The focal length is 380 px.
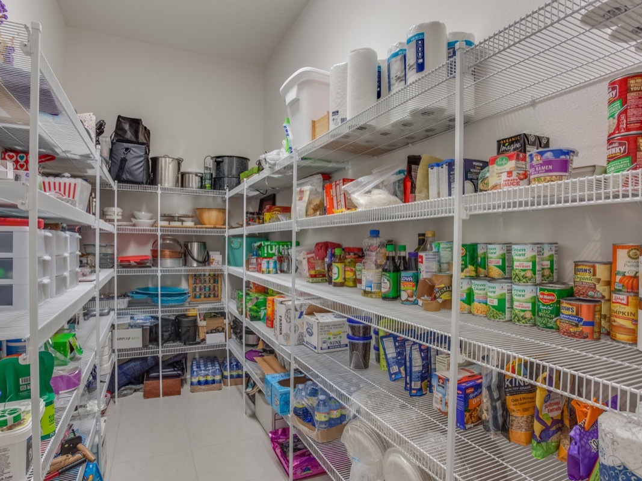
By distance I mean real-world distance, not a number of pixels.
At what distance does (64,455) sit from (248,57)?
12.5ft

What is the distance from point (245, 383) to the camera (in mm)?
3149

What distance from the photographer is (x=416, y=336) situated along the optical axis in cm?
116

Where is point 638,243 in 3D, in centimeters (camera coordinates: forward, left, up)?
(94, -77, -1)

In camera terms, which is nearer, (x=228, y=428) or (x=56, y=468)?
(x=56, y=468)

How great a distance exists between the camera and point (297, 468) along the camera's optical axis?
7.07 ft

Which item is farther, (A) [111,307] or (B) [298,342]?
(A) [111,307]

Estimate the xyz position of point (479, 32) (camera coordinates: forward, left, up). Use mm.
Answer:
(1458, -602, 788)

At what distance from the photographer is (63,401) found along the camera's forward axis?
147 cm

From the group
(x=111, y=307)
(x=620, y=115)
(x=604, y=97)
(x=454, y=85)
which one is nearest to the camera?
(x=620, y=115)

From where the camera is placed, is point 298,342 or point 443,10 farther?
point 298,342

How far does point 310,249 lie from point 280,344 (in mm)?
639

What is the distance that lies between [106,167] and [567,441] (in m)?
3.24

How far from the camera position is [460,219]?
1.03 meters

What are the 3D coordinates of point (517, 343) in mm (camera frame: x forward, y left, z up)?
(934, -477, -251)

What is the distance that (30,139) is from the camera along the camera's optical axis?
0.97 m

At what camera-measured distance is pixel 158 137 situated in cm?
387

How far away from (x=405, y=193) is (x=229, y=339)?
2814 millimetres

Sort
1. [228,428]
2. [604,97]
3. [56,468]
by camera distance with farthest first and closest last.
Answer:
[228,428], [56,468], [604,97]

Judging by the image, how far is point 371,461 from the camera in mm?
1538

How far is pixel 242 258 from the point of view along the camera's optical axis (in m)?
3.73

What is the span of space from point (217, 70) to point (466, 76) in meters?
3.48

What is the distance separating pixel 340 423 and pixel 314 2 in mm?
2984
